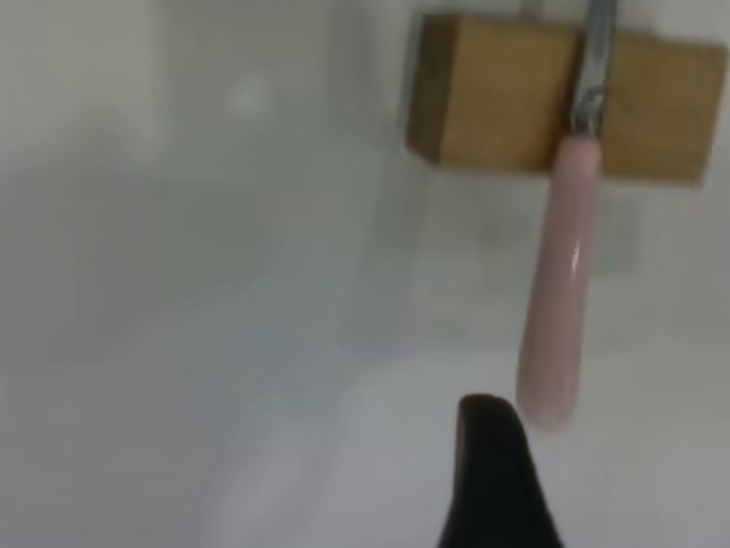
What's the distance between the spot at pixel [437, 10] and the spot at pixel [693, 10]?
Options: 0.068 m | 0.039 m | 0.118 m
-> 0.068 m
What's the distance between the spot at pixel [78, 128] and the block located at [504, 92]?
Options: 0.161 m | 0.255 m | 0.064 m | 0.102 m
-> 0.102 m
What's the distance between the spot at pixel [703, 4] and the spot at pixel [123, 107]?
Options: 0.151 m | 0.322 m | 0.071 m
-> 0.151 m
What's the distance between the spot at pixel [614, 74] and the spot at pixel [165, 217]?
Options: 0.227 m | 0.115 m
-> 0.115 m
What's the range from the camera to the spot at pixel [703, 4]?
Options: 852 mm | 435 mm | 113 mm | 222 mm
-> 222 mm
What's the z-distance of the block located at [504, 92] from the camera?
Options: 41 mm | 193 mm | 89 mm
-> 193 mm
